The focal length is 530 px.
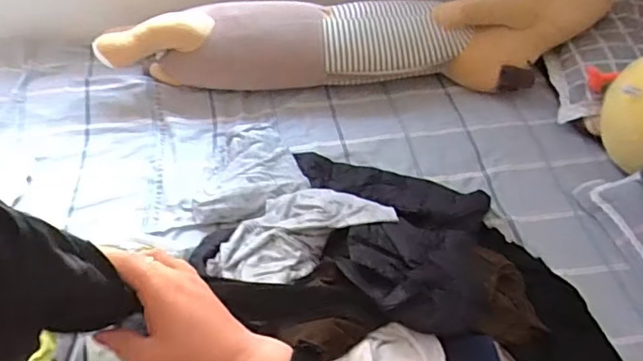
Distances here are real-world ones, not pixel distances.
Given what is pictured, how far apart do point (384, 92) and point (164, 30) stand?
56.6 centimetres

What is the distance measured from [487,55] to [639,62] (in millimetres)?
314

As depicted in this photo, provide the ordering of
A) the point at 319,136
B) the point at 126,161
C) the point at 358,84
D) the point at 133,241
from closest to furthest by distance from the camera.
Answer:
the point at 133,241
the point at 126,161
the point at 319,136
the point at 358,84

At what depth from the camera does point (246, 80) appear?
1.250m

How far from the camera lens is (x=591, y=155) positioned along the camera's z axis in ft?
4.143

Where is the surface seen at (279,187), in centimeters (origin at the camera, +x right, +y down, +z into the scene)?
(-8.6, 1.4, 107.0)

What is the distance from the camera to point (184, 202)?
42.33 inches

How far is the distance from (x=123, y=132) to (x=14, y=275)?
0.999m

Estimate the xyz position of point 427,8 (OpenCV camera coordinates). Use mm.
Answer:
(250, -411, 1287)

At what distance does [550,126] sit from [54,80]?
1.210 metres

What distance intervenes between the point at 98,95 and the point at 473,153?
0.902m

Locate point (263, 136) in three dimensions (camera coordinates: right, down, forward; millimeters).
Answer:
(-129, -98, 1148)

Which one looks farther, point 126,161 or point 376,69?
point 376,69

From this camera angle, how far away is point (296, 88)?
4.362 feet

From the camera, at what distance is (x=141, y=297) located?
1.195 feet

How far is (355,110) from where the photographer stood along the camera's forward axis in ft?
4.322

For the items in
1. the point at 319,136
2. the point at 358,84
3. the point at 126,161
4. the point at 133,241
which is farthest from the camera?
the point at 358,84

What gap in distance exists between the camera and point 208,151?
1170 millimetres

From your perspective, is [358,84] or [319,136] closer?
[319,136]

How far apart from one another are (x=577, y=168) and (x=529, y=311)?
42.9 centimetres

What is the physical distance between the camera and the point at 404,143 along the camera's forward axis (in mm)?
1251

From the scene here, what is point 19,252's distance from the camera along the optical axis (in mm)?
240
